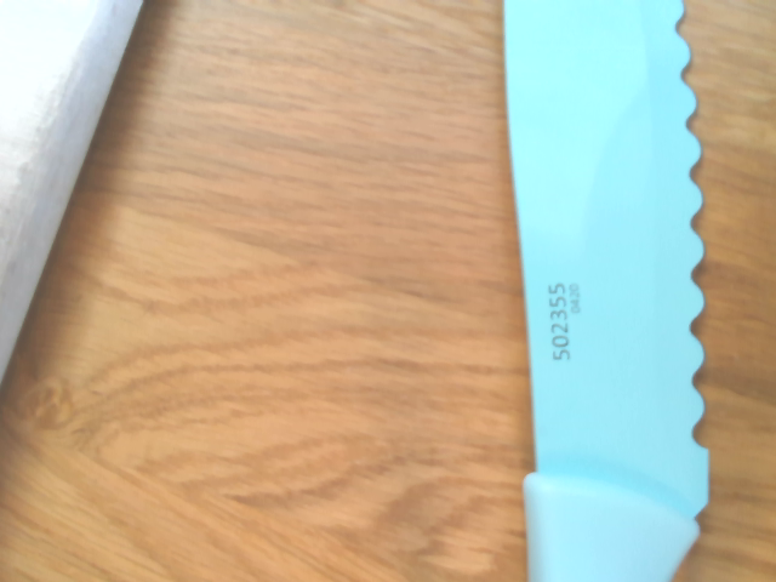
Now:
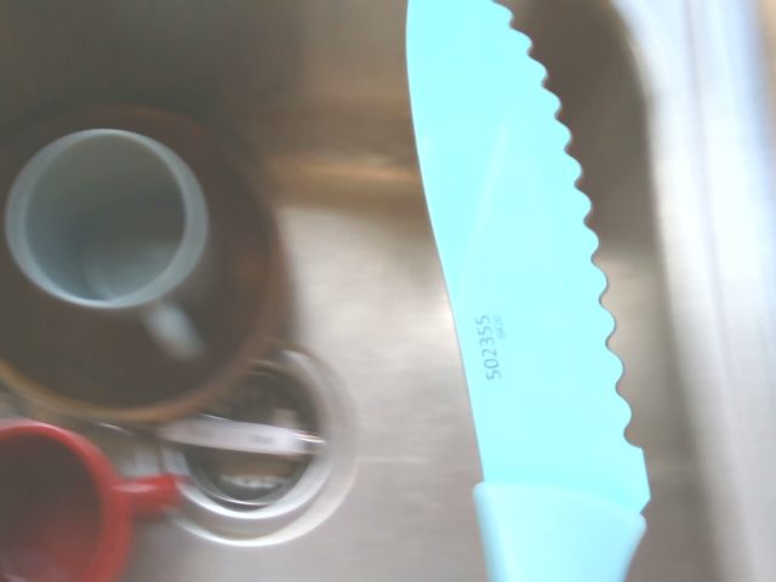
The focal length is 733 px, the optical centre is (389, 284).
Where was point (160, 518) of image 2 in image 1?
out of view
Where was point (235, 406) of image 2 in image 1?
out of view
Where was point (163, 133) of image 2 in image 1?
out of view
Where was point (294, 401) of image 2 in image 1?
out of view
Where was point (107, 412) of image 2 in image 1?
out of view
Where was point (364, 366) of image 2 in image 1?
out of view
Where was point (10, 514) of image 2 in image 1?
out of view
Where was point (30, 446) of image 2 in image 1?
out of view
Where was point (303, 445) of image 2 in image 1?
out of view
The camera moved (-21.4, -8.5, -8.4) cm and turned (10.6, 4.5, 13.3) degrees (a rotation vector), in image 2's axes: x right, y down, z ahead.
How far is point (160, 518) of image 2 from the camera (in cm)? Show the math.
In image 1: out of view, so can't triangulate
Estimated depth ≈ 39.2 cm
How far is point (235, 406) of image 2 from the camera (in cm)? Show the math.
In image 1: out of view, so can't triangulate
Estimated depth ≈ 41.3 cm
